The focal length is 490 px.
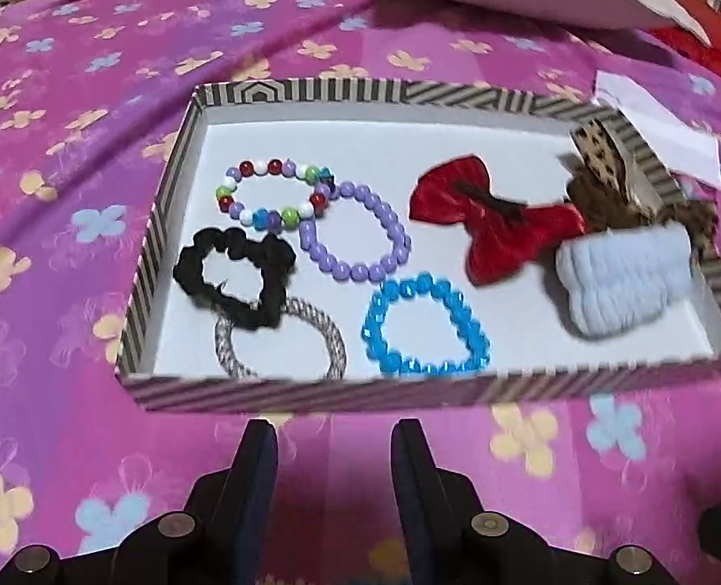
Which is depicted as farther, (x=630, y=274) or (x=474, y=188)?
(x=474, y=188)

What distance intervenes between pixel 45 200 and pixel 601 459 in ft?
1.196

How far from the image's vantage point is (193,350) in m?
0.223

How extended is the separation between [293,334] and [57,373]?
0.414ft

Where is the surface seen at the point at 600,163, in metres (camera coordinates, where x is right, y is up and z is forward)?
(0.170, 0.092, 0.305)

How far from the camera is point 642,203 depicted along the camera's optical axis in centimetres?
31.7

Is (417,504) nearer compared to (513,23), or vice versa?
(417,504)

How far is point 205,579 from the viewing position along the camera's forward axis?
0.066m

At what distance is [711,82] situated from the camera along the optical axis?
0.450m

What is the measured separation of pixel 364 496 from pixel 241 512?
0.120 meters

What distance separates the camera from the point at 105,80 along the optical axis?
39.1 centimetres

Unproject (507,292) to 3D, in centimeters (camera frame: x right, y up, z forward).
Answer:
(8.1, 0.0, 25.9)

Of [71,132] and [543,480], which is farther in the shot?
[71,132]

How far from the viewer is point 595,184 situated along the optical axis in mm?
312

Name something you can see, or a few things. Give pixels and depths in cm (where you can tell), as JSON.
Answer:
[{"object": "black scrunchie", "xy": [229, 270], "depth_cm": 25.4}, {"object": "striped box lid", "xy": [437, 391], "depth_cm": 19.6}, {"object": "pale blue fluffy band", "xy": [623, 276]}, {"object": "white paper", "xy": [661, 119], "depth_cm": 38.0}, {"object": "red bow", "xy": [493, 219], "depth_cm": 26.4}]

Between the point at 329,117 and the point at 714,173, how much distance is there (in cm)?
34.0

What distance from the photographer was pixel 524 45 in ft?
1.593

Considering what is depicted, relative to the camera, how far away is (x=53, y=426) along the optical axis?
0.194 meters
